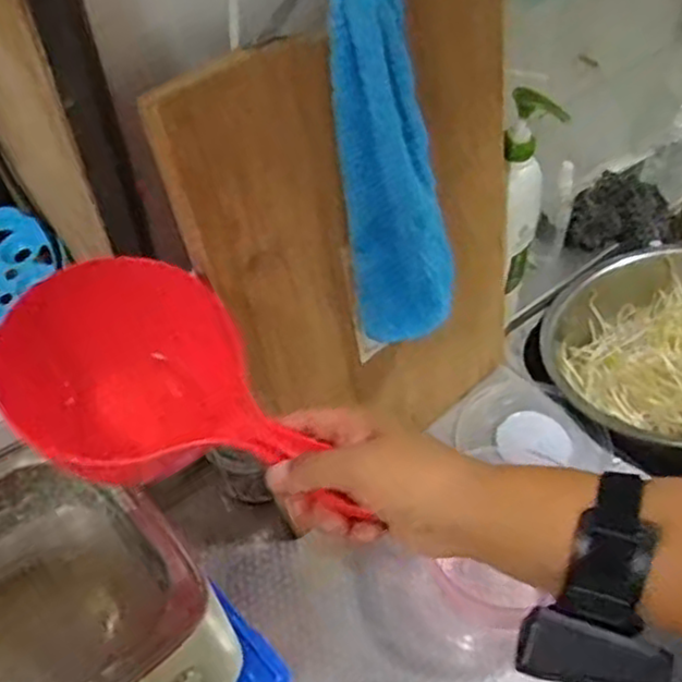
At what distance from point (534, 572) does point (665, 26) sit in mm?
766

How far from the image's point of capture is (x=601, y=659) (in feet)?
1.147

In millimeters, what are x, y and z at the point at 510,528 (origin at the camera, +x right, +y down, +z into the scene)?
(84, 94, 373)

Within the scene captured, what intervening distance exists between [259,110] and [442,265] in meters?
0.213

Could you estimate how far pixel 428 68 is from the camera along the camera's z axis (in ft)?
2.195

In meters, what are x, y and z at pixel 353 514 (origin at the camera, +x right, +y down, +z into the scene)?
(0.007, 0.098, 0.424)

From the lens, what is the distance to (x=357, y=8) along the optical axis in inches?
20.92

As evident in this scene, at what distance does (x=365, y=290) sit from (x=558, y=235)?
0.401 m

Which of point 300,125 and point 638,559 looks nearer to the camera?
point 638,559

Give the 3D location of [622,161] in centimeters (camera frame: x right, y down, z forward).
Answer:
(37.0, -22.9, 103.2)

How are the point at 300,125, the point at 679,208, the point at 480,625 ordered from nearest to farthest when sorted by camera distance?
the point at 300,125 < the point at 480,625 < the point at 679,208

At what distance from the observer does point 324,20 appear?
1.810ft

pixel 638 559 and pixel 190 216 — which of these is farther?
pixel 190 216

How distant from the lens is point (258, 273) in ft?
1.948

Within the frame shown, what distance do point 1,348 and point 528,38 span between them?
62.3 cm

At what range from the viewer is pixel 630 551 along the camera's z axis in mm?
352

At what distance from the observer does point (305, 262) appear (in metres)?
0.625

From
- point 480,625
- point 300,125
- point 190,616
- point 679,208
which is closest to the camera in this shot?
point 190,616

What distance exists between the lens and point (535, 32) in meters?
0.836

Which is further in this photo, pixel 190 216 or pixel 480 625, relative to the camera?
pixel 480 625

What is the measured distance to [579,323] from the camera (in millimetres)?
990

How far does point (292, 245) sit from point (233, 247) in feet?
0.188

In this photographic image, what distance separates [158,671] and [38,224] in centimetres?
39.4
